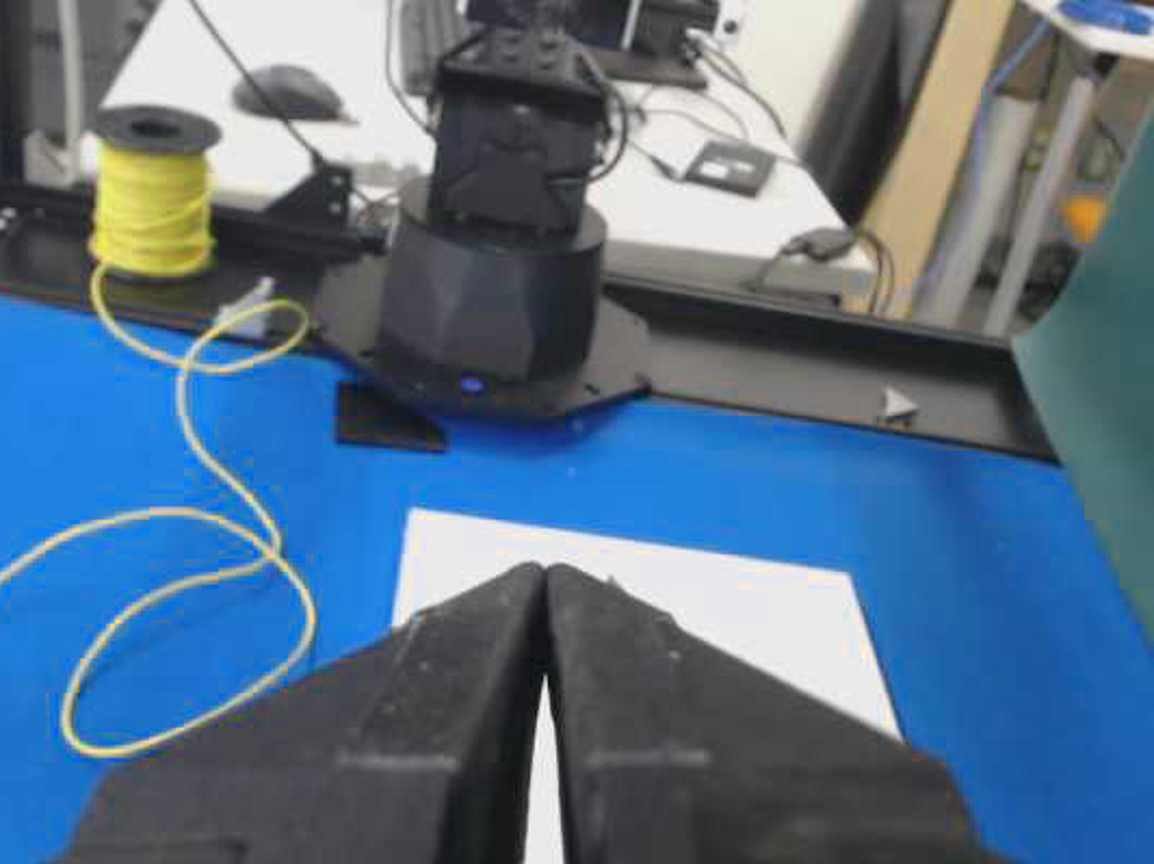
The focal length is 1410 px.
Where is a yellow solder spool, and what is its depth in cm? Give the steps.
Location: (159, 191)
Endpoints: (148, 280), (158, 107)
Apparent span = √((158 - 148)² + (280 - 107)²) = 173 px
Actual span ≈ 9.9 cm
Distance from the camera = focal length × actual span / apparent span = 1410 × 9.9 / 173 = 80.7 cm
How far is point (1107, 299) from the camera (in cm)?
70.2
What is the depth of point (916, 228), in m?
2.467
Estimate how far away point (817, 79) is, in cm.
208.2
